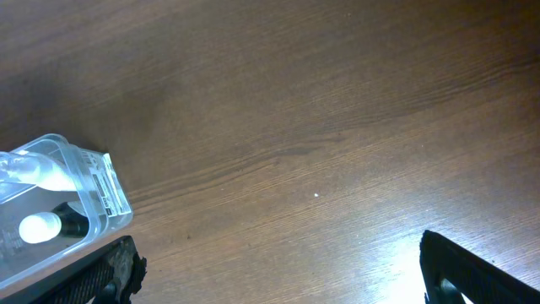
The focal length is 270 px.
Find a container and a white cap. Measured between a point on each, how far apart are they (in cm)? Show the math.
Container: pixel (27, 199), depth ≈ 40.4 cm
White cap: pixel (40, 226), depth ≈ 28.1 cm
Offset in the image plane ≈ 12.1 cm
Depth offset = 40.4 − 28.1 = 12.3 cm
Distance = √(offset in the image plane² + depth offset²) = √(12.1² + 12.3²) = 17.3 cm
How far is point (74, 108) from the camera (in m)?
0.42
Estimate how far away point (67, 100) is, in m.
0.42
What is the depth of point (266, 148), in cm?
39.5
